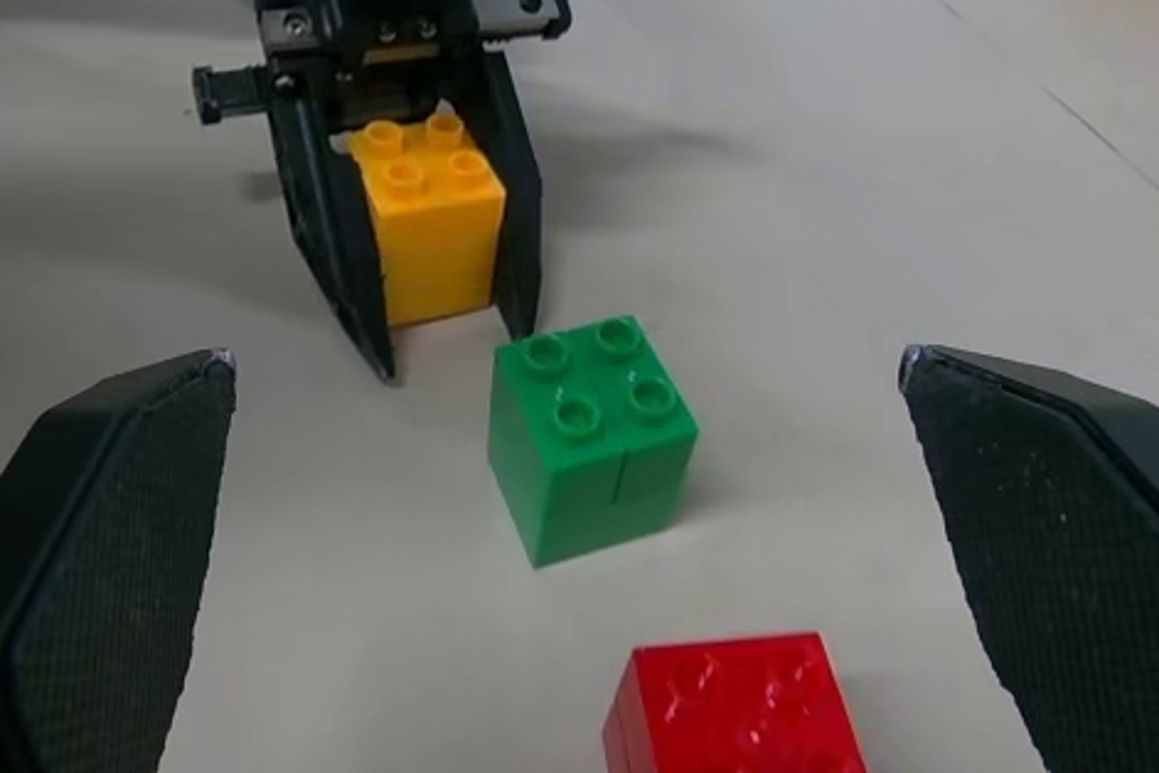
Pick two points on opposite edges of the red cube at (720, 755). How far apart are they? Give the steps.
Actual size ~ 4.1 cm
Opposite edges: (607, 765), (860, 743)
Size in pixels = sqrt((860 - 607)**2 + (765 - 743)**2) = 254 px
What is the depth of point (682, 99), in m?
0.31
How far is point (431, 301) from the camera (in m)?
0.23
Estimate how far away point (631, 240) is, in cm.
26.3
